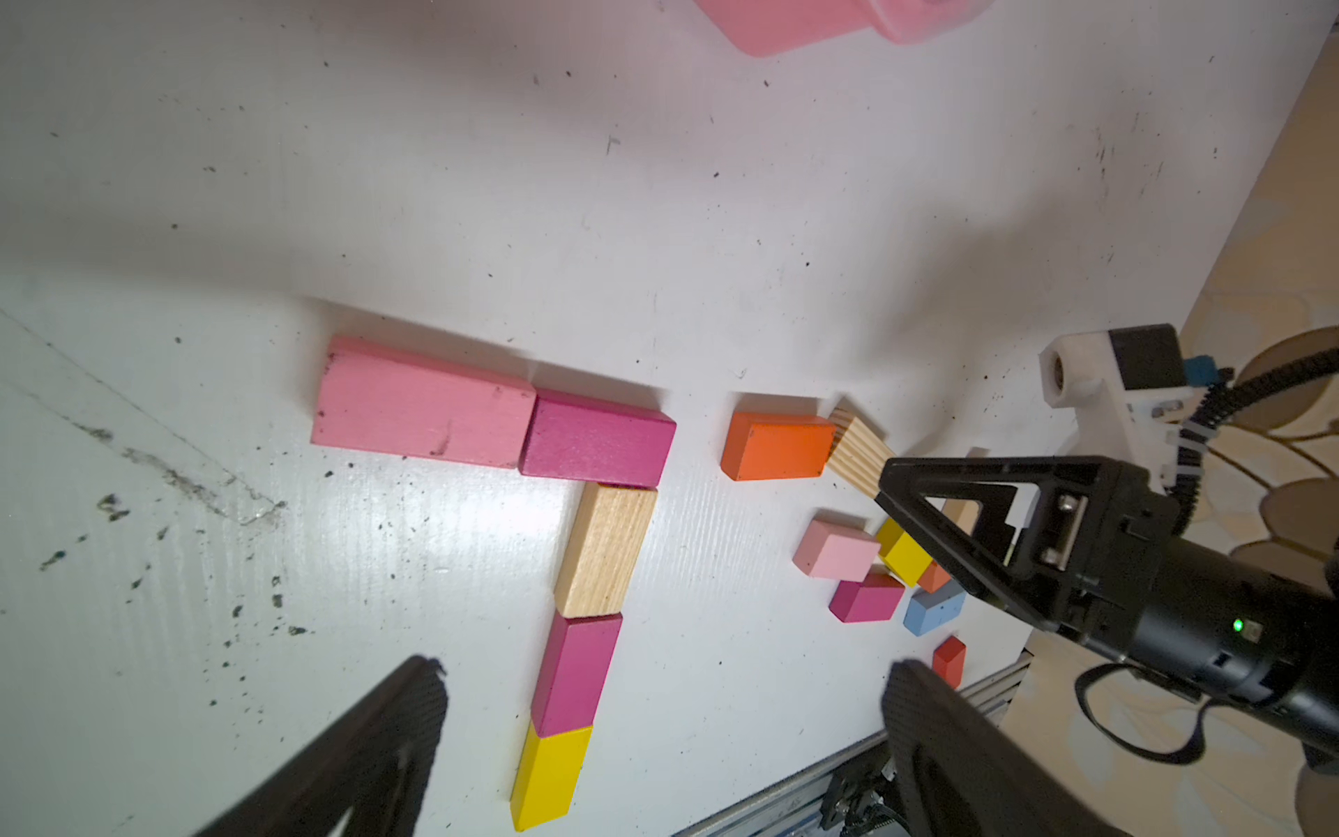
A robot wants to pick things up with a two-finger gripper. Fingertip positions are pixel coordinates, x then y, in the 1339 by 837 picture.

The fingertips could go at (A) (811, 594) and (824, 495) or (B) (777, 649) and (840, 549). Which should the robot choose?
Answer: A

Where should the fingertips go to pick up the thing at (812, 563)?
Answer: [[816, 584], [852, 511]]

